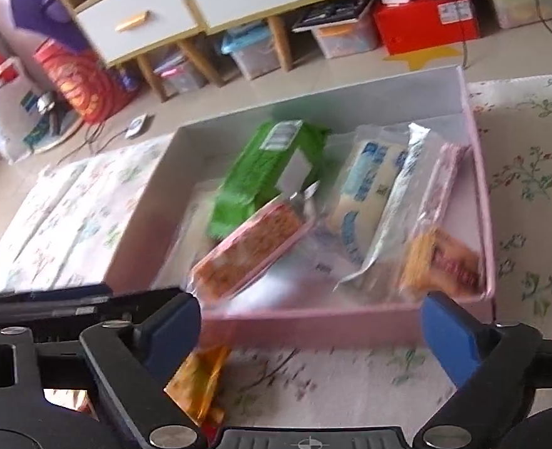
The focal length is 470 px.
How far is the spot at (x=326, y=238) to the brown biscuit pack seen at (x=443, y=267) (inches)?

~3.6 inches.

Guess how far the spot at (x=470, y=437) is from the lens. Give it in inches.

~2.2 inches.

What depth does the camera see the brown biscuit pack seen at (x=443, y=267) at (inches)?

~8.8 inches.

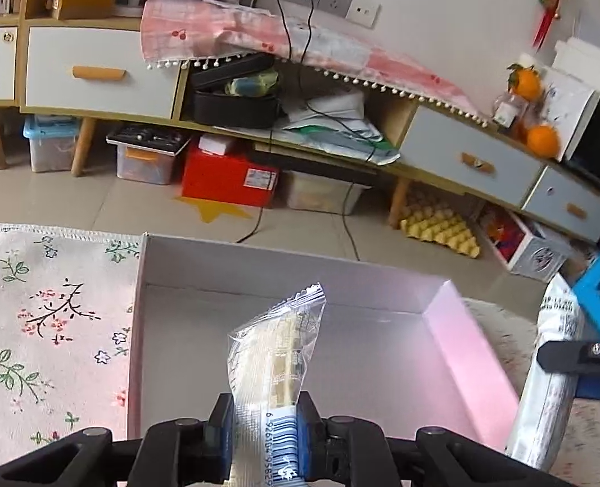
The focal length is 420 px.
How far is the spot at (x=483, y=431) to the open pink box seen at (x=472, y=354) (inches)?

~2.5 inches.

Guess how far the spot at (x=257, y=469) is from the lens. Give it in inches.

~4.6 inches.

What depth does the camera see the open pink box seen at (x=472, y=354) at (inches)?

~12.0 inches.

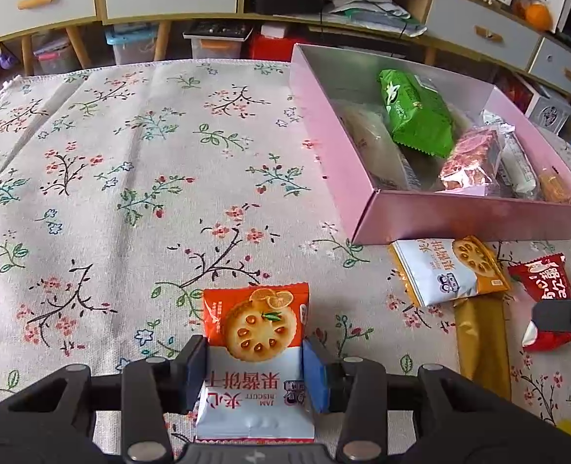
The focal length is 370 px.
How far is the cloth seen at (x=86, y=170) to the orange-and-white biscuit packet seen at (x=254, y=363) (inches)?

~7.3 inches.

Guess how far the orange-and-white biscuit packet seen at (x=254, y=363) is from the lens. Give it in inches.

~5.2 inches.

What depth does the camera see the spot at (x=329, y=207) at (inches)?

~9.3 inches.

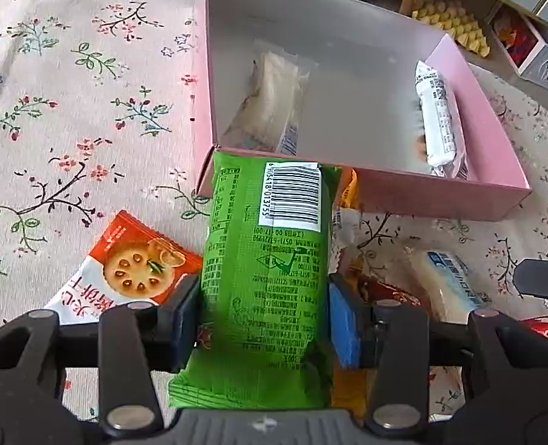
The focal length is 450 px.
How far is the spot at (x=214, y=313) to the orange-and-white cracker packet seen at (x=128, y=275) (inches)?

~3.5 inches.

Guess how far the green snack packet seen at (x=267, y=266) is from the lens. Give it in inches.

~5.8 inches.

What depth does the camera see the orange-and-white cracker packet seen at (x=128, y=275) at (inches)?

~8.2 inches.

